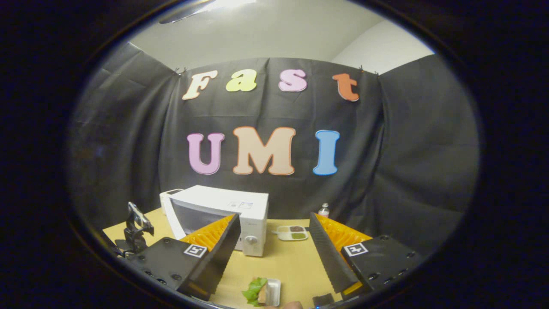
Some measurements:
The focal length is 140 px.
estimated depth of pixel x=198, y=113: 81.7 cm
pixel x=239, y=88 observed depth: 82.4 cm
pixel x=256, y=240 depth estimate: 39.2 cm
distance camera to pixel x=365, y=194: 79.4 cm
pixel x=253, y=176 camera depth: 79.8 cm
pixel x=297, y=147 camera depth: 79.2 cm
distance camera to pixel x=195, y=162: 80.7 cm
Euclidean pixel x=256, y=240–pixel x=239, y=88: 98.2 cm
